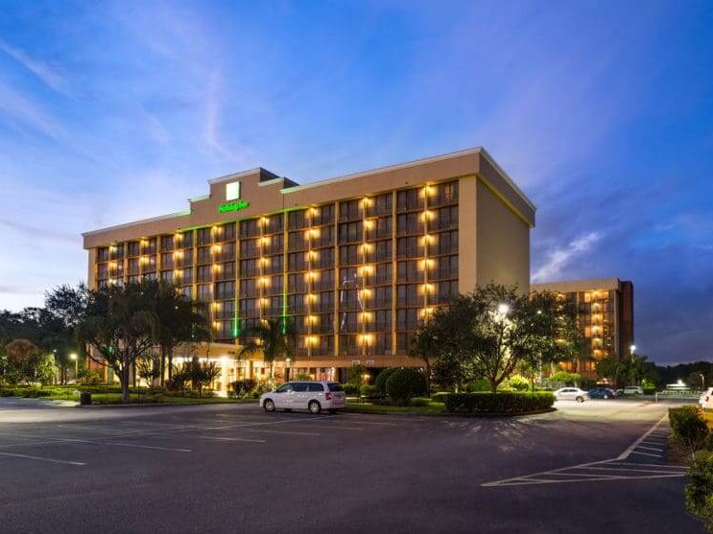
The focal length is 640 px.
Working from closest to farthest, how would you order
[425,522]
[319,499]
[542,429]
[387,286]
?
[425,522] → [319,499] → [542,429] → [387,286]

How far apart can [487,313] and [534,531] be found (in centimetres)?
3045

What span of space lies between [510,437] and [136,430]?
13.6m

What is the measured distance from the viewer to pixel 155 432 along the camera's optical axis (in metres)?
22.7

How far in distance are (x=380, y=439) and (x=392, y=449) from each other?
2764 millimetres

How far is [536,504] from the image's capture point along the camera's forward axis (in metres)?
10.4

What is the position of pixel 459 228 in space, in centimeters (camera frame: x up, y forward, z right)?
(451, 7498, 1207)

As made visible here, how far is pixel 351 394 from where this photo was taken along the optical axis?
5897 centimetres

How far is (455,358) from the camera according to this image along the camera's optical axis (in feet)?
130

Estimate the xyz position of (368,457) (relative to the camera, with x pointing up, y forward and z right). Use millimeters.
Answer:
(-4843, 16117, 291)

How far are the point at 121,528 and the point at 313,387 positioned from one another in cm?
2710

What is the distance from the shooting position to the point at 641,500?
35.9 feet

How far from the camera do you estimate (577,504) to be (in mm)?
10481

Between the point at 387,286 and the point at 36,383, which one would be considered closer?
the point at 36,383

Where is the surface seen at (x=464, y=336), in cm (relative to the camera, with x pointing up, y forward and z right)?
(-406, 3696, 628)

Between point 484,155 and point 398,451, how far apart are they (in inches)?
2446

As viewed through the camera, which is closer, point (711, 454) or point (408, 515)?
point (711, 454)

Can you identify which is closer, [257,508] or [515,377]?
[257,508]

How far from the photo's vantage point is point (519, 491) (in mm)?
11516

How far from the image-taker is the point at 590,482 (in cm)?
1264

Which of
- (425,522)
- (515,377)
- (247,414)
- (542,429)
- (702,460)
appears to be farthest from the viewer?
(515,377)

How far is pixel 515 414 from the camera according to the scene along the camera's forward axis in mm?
35447

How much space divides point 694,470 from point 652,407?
4494 centimetres
